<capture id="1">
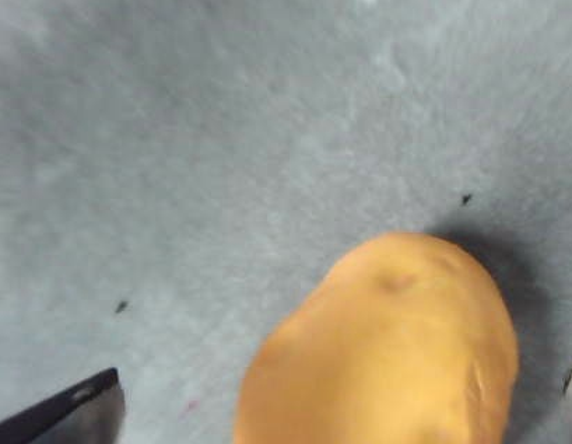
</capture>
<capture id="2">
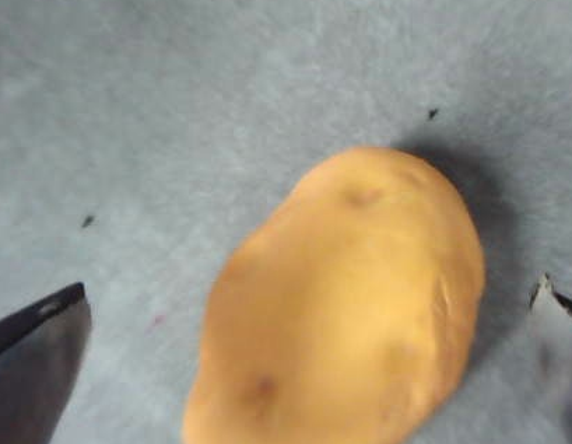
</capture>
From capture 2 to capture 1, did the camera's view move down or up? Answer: up
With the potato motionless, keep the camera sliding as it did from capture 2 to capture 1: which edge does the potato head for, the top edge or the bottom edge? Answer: the bottom edge
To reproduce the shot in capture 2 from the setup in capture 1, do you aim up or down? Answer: down
